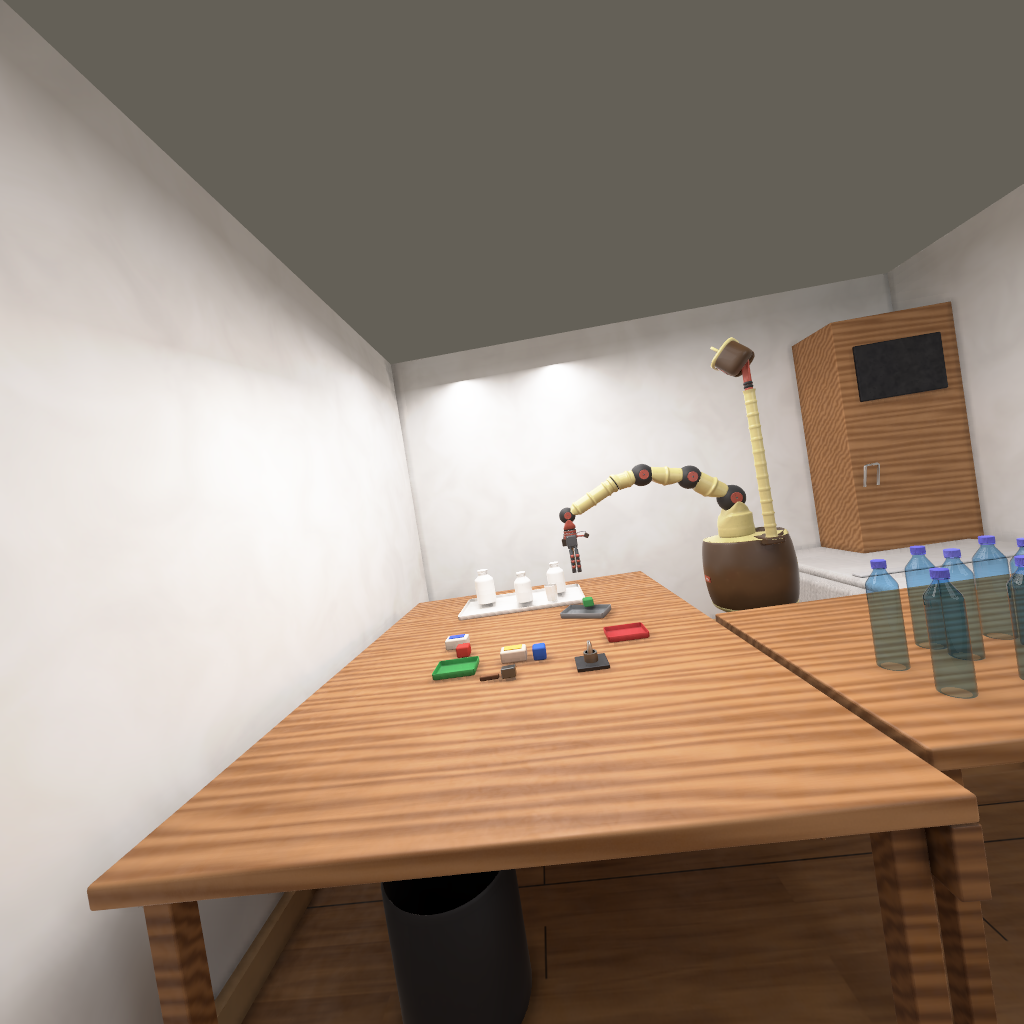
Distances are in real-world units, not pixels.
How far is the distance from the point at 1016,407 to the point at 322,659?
14.248 feet

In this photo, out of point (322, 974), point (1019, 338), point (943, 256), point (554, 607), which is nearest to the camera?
point (322, 974)

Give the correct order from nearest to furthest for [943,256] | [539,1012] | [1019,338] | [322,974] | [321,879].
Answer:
[321,879] → [539,1012] → [322,974] → [1019,338] → [943,256]

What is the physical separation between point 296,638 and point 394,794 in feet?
3.401

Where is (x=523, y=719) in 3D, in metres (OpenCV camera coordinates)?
(0.032, 0.573, 1.134)

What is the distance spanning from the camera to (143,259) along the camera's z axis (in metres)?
1.264

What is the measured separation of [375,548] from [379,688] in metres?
1.282

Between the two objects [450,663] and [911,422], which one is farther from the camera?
[911,422]

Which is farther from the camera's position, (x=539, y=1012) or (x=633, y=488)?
(x=633, y=488)

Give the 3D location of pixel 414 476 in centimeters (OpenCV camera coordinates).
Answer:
(-85.8, -31.2, 361.0)

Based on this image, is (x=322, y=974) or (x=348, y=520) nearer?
(x=322, y=974)

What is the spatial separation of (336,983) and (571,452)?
3.164m

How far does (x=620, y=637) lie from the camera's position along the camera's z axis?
5.224 ft

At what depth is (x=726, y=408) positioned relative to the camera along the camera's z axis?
343.4 centimetres

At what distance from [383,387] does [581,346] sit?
168.8 cm

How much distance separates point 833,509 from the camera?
10.506 feet

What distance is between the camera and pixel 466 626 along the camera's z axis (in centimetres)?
215.4

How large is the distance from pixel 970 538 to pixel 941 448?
673 mm

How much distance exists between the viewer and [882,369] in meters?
2.908

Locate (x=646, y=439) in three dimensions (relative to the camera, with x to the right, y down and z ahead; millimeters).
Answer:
(1141, -615, 3480)

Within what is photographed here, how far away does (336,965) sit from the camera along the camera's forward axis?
49.54 inches

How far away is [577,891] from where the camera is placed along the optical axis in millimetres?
1372

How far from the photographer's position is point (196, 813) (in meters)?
0.948
